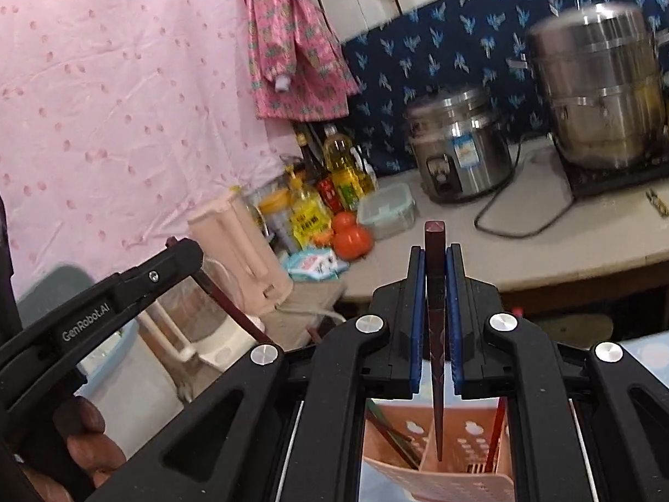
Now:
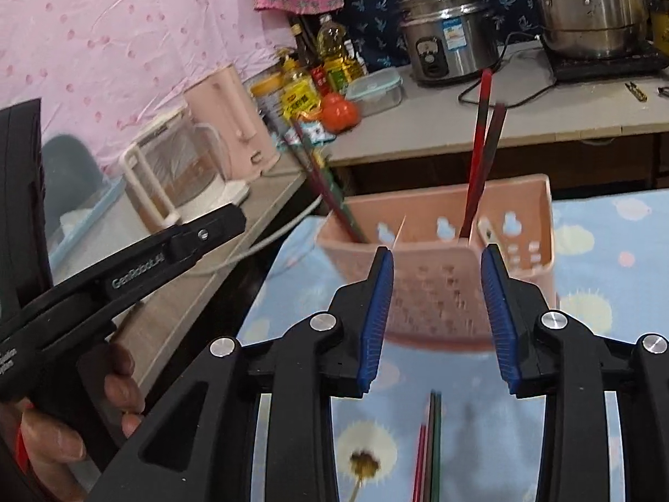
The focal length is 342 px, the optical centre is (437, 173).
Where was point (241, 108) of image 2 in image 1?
[248, 246]
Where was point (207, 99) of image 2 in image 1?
[213, 234]
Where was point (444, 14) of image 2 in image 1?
[454, 129]
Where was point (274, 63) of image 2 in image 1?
[281, 173]
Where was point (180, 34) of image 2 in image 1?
[181, 146]
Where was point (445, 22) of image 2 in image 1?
[456, 139]
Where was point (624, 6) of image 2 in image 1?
[643, 112]
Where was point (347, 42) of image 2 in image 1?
[354, 149]
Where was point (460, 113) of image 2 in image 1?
[478, 241]
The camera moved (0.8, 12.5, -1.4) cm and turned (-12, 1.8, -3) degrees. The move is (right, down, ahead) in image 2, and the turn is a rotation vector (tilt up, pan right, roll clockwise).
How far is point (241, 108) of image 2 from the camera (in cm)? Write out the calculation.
In image 1: (248, 246)
Lens distortion: too large to triangulate
Estimated depth ≈ 55.9 cm
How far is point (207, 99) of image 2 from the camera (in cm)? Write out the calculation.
In image 1: (213, 234)
Lens distortion: too large to triangulate
Estimated depth ≈ 54.7 cm
